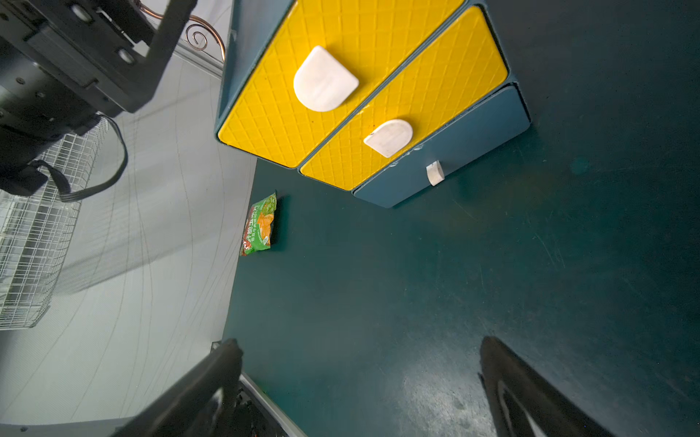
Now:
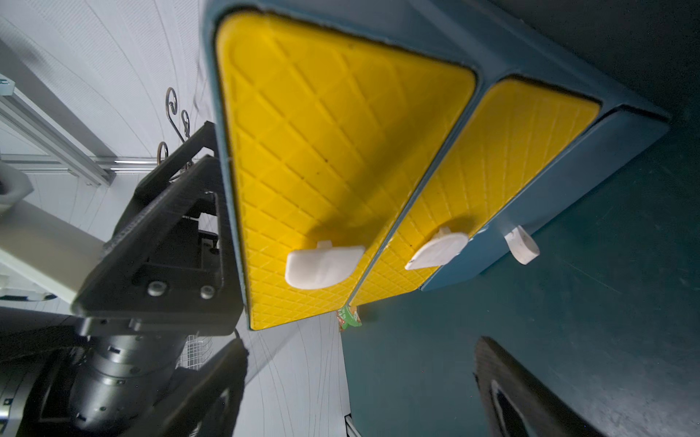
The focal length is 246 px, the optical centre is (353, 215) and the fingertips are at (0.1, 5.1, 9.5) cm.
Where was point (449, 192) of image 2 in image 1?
[418, 83]
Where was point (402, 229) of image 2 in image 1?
[378, 100]
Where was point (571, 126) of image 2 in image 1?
[491, 78]
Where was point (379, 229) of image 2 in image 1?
[368, 82]
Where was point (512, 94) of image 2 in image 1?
[477, 21]
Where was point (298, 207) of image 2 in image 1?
[340, 12]
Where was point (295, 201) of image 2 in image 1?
[342, 5]
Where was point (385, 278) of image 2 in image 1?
[341, 153]
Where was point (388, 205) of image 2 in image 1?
[385, 62]
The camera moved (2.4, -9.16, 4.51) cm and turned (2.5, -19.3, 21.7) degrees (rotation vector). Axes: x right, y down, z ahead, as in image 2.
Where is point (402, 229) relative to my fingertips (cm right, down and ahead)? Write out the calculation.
Same point in image 1: (378, 100)
Lens distortion: small
With the camera's turn undone = (378, 100) rotated by (-2.5, 19.3, -21.7) degrees = (418, 89)
Disparity in y = 89 - 229 = -140 px
Pixels from centre = 89 - 215 = -126 px
Depth = (focal length × move down - pixels from centre × move ahead) / disparity = (246 × (-9.16) - (-126) × 4.51) / (-140) = (-2253.36 - (-568.26)) / (-140) = -1685.1 / (-140) = 12.0 cm
Right of the camera = (x - centre x) × depth / focal length = (402 - 353) × 12.0 / 246 = 2.4 cm
Down from the camera = (y - centre y) × depth / focal length = (229 - 215) × 12.0 / 246 = 0.7 cm
Offset = (right, down, depth) - fingertips = (2.4, 0.7, 12.0) - (0.1, 5.1, 9.5) = (2.3, -4.4, 2.5) cm
Between the fingers? no
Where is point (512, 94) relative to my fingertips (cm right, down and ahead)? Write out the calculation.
Same point in image 1: (477, 21)
Lens distortion: small
With the camera's turn undone = (477, 21) rotated by (-2.5, 19.3, -21.7) degrees = (492, -52)
Disparity in y = -52 - 94 = -146 px
Pixels from centre = -52 - 215 = -267 px
Depth = (focal length × move down - pixels from centre × move ahead) / disparity = (246 × (-9.16) - (-267) × 4.51) / (-146) = (-2253.36 - (-1204.17)) / (-146) = -1049.19 / (-146) = 7.2 cm
Right of the camera ≈ 4.6 cm
Down from the camera ≈ -3.3 cm
Offset = (right, down, depth) - fingertips = (4.6, -3.3, 7.2) - (0.1, 5.1, 9.5) = (4.5, -8.4, -2.3) cm
Between the fingers? no
